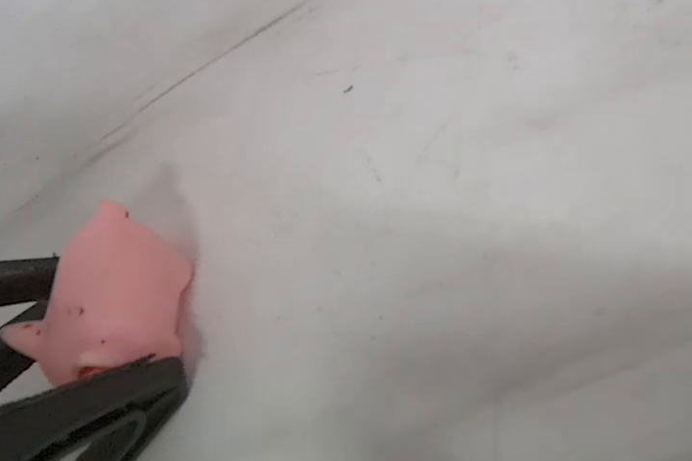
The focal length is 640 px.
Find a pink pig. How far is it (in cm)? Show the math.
Location: (111, 317)
Edge pixels: (57, 270), (162, 356)
Size in pixels = √((162 - 57)² + (356 - 270)²) = 136 px
True size ≈ 3.1 cm
Depth = focal length × true size / size in pixels = 640 × 3.1 / 136 = 14.6 cm
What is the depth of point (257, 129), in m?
0.167
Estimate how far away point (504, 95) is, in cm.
13.6
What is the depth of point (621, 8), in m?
0.128
